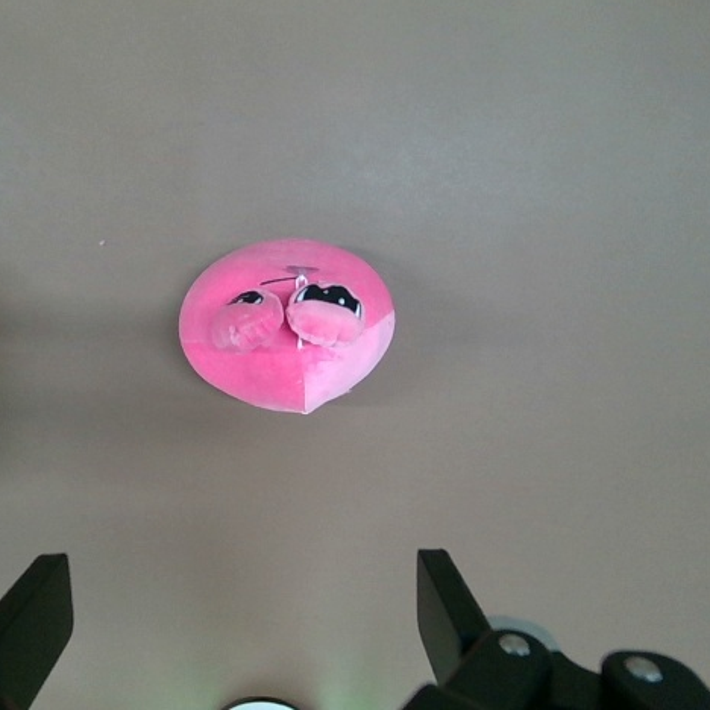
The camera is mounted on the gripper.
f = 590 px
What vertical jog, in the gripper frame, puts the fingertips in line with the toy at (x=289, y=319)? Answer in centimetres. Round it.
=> Up 5 centimeters.
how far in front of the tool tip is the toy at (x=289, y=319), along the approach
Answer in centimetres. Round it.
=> 27 centimeters.
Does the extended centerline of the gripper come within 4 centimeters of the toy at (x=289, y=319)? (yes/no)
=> No.
